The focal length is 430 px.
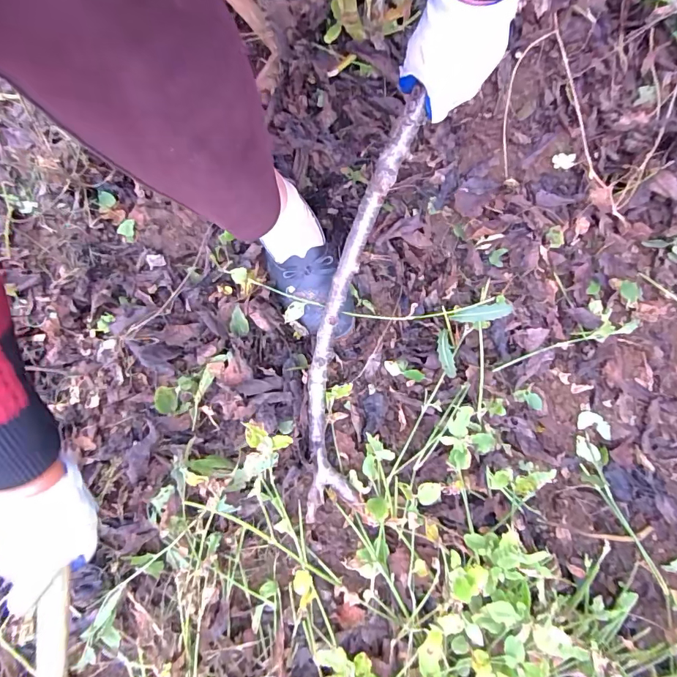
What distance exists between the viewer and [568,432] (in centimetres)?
57.0

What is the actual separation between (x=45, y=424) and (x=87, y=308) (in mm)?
255

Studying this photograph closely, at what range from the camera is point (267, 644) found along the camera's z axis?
0.542 m

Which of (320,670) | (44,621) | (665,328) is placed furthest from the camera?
(665,328)

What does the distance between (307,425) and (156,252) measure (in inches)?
12.72

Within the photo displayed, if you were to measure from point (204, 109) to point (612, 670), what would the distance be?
64.3 cm

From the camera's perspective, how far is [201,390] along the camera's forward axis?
55.0 cm

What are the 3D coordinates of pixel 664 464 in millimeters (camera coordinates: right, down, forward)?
(433, 167, 559)

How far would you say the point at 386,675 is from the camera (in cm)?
49.4

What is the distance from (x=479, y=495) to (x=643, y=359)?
0.286m

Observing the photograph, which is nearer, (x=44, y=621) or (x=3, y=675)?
(x=44, y=621)

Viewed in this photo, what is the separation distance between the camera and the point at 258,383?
0.536 metres

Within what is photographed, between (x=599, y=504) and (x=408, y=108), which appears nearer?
(x=408, y=108)

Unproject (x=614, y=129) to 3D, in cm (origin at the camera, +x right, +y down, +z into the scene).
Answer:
(38.9, -29.5, 58.7)

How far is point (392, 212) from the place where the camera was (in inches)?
23.85

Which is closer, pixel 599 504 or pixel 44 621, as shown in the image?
pixel 44 621

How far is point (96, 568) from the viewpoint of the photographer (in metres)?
0.540

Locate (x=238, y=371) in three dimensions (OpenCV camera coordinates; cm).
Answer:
(-12.4, 4.0, 53.1)

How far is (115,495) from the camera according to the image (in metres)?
0.552

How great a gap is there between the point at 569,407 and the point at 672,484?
16.5 centimetres

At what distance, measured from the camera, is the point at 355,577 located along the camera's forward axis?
1.871 feet

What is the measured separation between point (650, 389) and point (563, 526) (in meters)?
0.214

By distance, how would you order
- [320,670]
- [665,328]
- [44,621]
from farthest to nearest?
[665,328] > [320,670] > [44,621]
